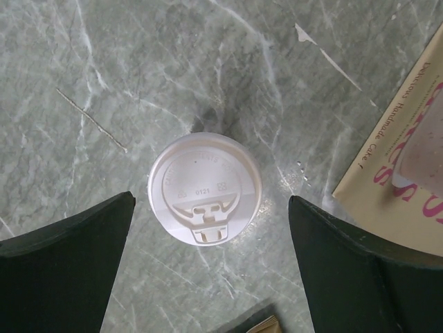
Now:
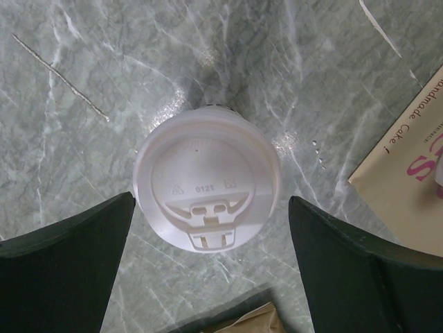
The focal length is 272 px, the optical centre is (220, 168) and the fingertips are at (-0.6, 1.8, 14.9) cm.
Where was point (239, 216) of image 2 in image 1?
[230, 213]
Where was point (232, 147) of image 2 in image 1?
[222, 158]
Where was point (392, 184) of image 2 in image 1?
[364, 192]
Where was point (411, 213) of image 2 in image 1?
[377, 213]
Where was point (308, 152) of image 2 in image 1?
[294, 171]
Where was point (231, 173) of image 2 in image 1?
[223, 178]
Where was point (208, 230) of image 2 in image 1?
[207, 226]
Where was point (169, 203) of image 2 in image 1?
[176, 205]
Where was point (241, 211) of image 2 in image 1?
[232, 209]
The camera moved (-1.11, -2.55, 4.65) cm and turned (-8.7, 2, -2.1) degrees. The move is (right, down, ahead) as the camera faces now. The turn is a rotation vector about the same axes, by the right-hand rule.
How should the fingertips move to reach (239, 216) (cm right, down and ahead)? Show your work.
In image 1: (230, 213)
Lens distortion: small
Without the rotation = (230, 213) rotated by (8.7, -2, 2.1) degrees = (220, 171)
Parallax in y = 171 - 216 = -45 px
Pixels from centre = 171 - 168 = 3 px
Depth = (focal length * move down - pixels from centre * move ahead) / parallax = (272 * (-2.55) - 3 * 4.65) / (-45) = (-693.6 - 13.95) / (-45) = -707.55 / (-45) = 15.7 cm
Right of the camera = (x - centre x) * depth / focal length = (239 - 220) * 15.7 / 272 = 1.1 cm
Down from the camera = (y - centre y) * depth / focal length = (216 - 168) * 15.7 / 272 = 2.8 cm
From the fingertips = (right, down, depth) - fingertips = (1.1, 2.8, 15.7) - (-0.6, 1.8, 14.9) = (1.7, 1.0, 0.8) cm
Between the fingers? maybe
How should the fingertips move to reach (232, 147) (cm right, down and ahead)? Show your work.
In image 1: (222, 158)
Lens distortion: small
Without the rotation = (222, 158) rotated by (8.7, -2, 2.1) degrees = (214, 116)
Parallax in y = 116 - 147 = -31 px
Pixels from centre = 116 - 168 = -52 px
Depth = (focal length * move down - pixels from centre * move ahead) / parallax = (272 * (-2.55) - (-52) * 4.65) / (-31) = (-693.6 - (-241.8)) / (-31) = -451.8 / (-31) = 14.6 cm
Right of the camera = (x - centre x) * depth / focal length = (232 - 220) * 14.6 / 272 = 0.6 cm
Down from the camera = (y - centre y) * depth / focal length = (147 - 168) * 14.6 / 272 = -1.1 cm
From the fingertips = (right, down, depth) - fingertips = (0.6, -1.1, 14.6) - (-0.6, 1.8, 14.9) = (1.2, -2.9, -0.3) cm
Between the fingers? no
